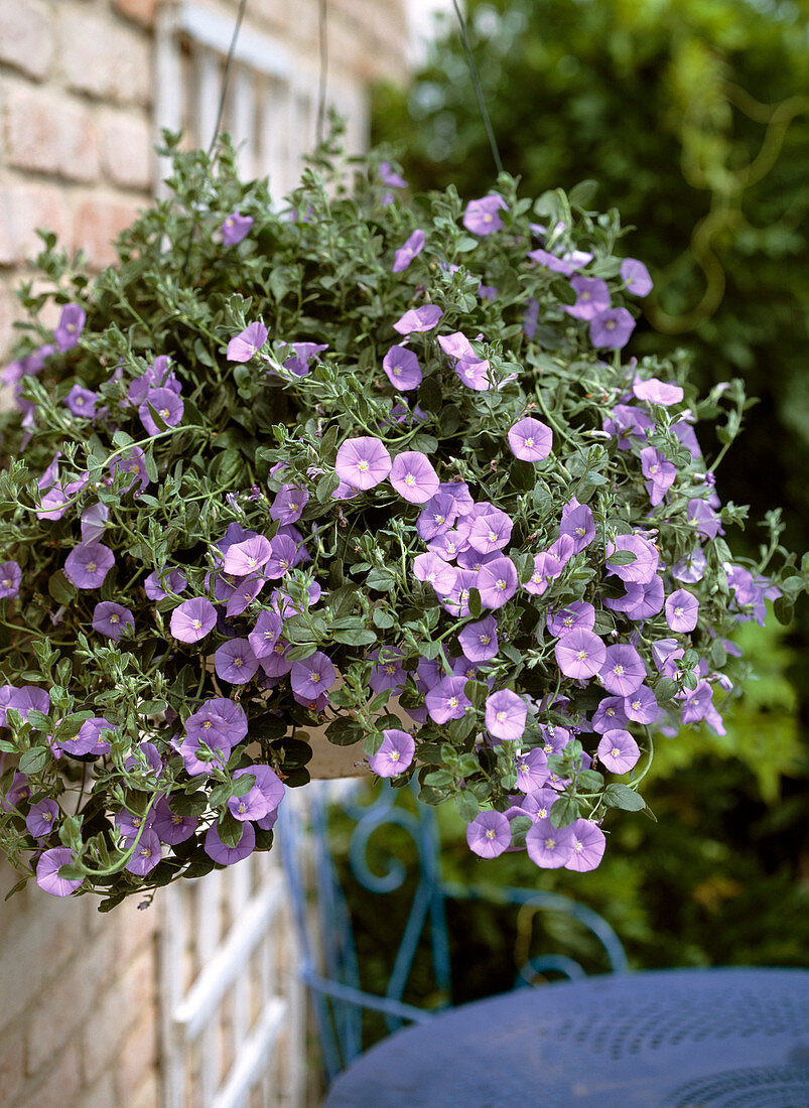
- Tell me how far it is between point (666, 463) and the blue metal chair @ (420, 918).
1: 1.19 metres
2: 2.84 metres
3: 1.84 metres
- 1
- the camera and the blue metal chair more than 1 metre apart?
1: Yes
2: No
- 1
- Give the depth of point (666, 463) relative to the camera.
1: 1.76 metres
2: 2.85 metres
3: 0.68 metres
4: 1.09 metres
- 4
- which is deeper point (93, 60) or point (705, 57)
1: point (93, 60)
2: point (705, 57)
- 2
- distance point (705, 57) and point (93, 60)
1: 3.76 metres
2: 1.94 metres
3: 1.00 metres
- 3
